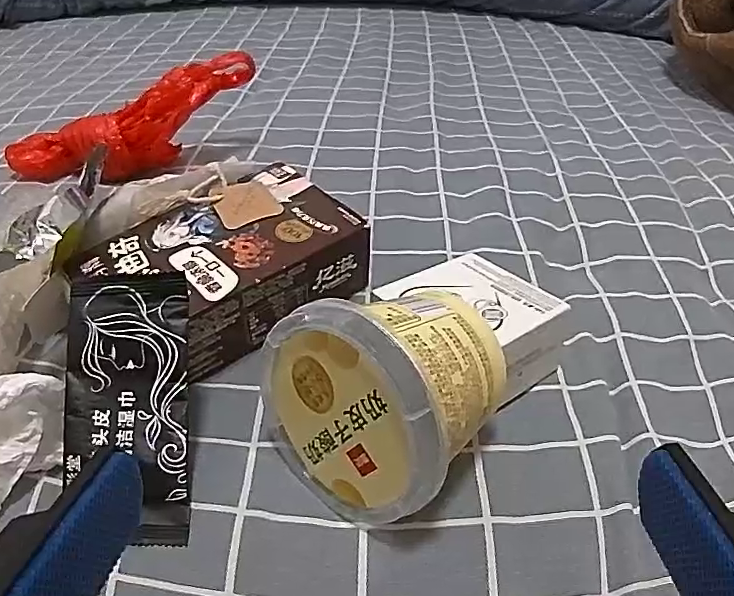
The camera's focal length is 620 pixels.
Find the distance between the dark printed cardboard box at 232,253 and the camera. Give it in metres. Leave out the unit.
0.307
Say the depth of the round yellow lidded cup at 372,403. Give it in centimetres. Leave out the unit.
20.9
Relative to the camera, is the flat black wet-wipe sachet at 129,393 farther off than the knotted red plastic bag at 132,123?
no
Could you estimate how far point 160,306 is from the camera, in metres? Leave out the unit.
0.259
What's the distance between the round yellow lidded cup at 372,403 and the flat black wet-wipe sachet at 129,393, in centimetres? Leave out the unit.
11.2
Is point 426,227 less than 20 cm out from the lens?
no
